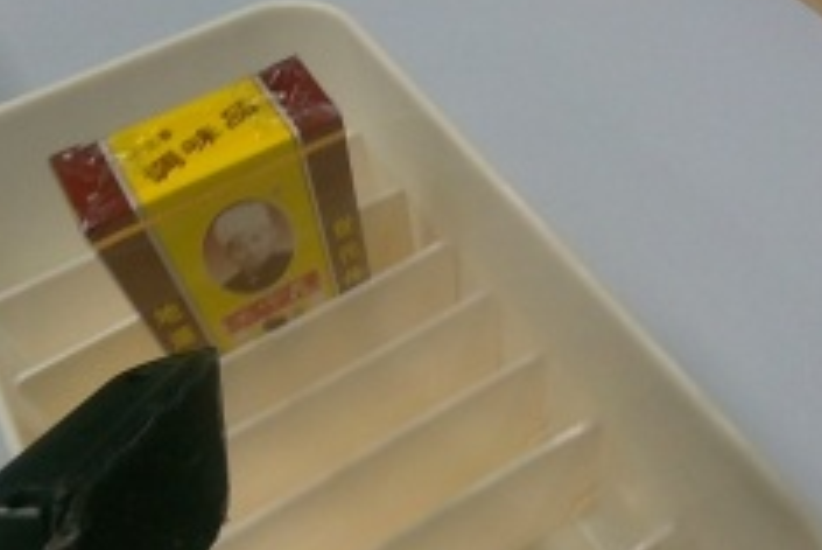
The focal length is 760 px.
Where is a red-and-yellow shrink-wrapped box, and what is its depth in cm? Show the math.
Pixel: (208, 190)
Edge pixels: (108, 266), (347, 167)
Span in pixels = √((347 − 108)² + (266 − 167)²) = 259 px
Actual span ≈ 5.6 cm
Depth = focal length × actual span ÷ span in pixels = 760 × 5.6 ÷ 259 = 16.4 cm
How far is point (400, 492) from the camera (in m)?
0.208
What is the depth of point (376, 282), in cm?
21.5
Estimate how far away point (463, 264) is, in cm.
22.4
